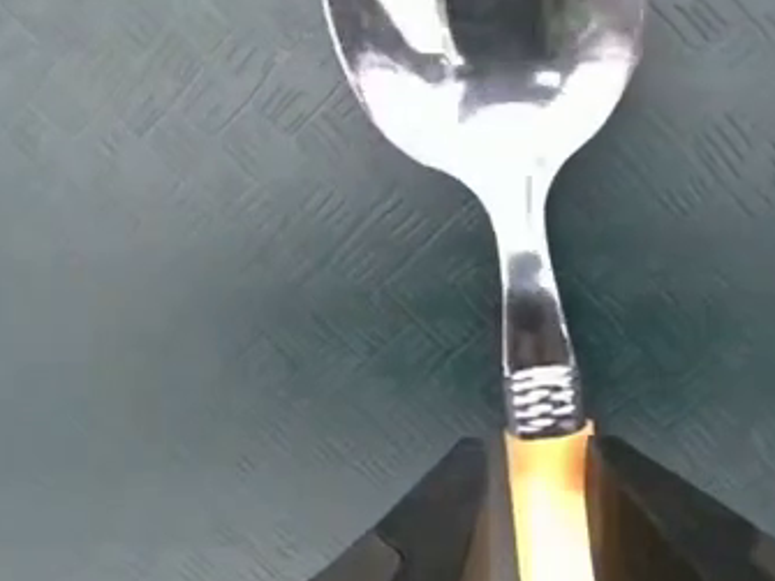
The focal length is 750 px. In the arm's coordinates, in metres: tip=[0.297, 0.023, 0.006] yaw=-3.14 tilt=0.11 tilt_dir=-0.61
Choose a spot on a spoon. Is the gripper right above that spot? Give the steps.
Spoon: pixel (493, 56)
Where the gripper would land: (529, 462)
Offset right in the picture ≈ -0.006 m
Offset up in the picture ≈ 0.056 m
Picture right, in the arm's axes = (cos(yaw), sin(yaw)) = (cos(-3.14), sin(-3.14)) = (-1.000, -0.002)
Picture up, in the arm's axes = (-sin(yaw), cos(yaw)) = (0.002, -1.000)
Move = offset right × picture right + offset up × picture up = -0.006 × (-1.000, -0.002) + 0.056 × (0.002, -1.000) = (0.006, -0.056) m
Target = tip + move = (0.297, 0.023) + (0.006, -0.056) = (0.303, -0.033) m
Distance to move = √(0.006² + (-0.056)²) = 0.056 m
Lined up (within 0.02 m)? 0.056 ≥ 0.02, so no
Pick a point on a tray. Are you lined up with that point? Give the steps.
Tray: pixel (65, 265)
Where the gripper would land: (529, 462)
Offset right in the picture ≈ -0.070 m
Offset up in the picture ≈ 0.027 m
Picture right, in the arm's axes = (cos(yaw), sin(yaw)) = (cos(-3.14), sin(-3.14)) = (-1.000, -0.002)
Picture up, in the arm's axes = (-sin(yaw), cos(yaw)) = (0.002, -1.000)
Move = offset right × picture right + offset up × picture up = -0.070 × (-1.000, -0.002) + 0.027 × (0.002, -1.000) = (0.070, -0.027) m
Target = tip + move = (0.297, 0.023) + (0.070, -0.027) = (0.367, -0.004) m
Distance to move = √(0.070² + (-0.027)²) = 0.075 m
Lined up (within 0.02 m)? 0.075 ≥ 0.02, so no
